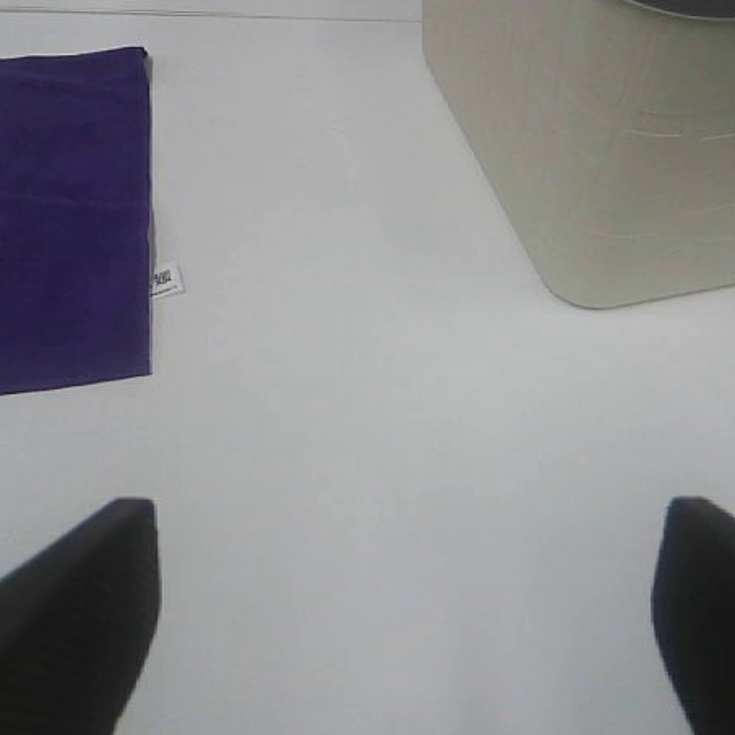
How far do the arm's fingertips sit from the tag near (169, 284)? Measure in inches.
15.0 inches
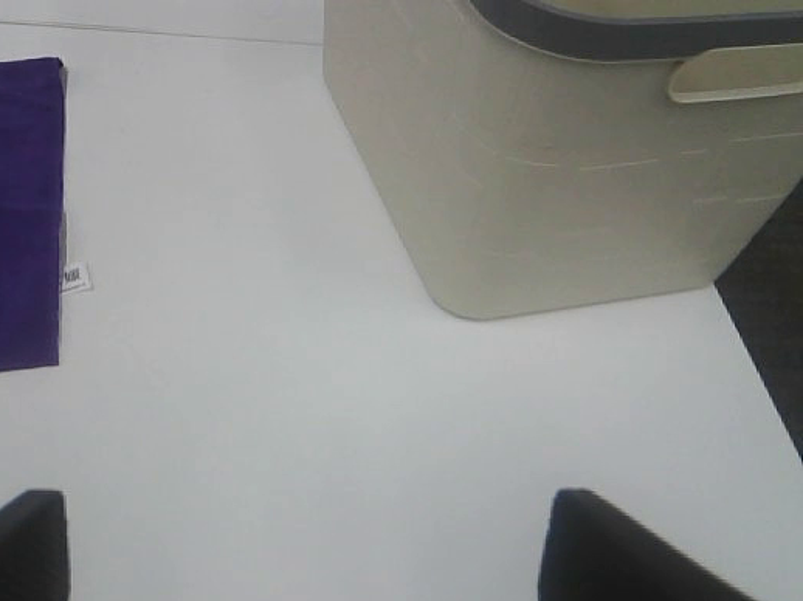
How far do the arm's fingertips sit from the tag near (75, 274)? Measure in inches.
15.4 inches
